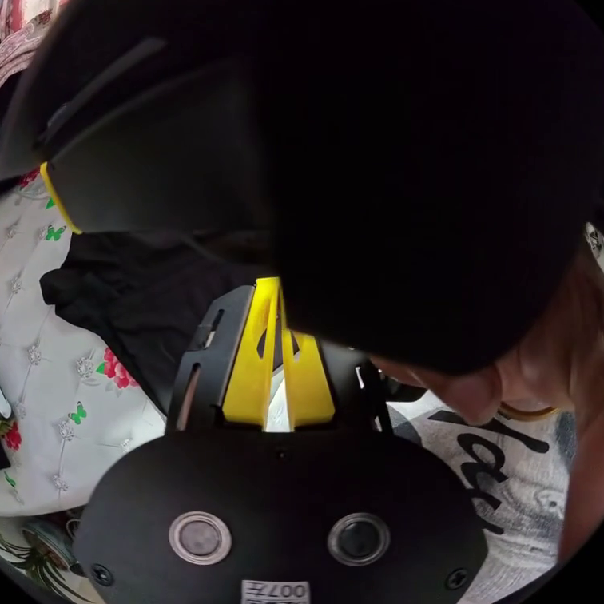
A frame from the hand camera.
What distance separates pixel (134, 437) from pixel (164, 365)?
(A) 21.6cm
(B) 12.6cm
Answer:
(B) 12.6cm
What's the camera depth reading for pixel (188, 297)?
(A) 32.0cm
(B) 21.9cm
Answer:
(A) 32.0cm
i need the depth for pixel (164, 365)
(A) 28.1cm
(B) 42.9cm
(C) 65.5cm
Answer:
(A) 28.1cm
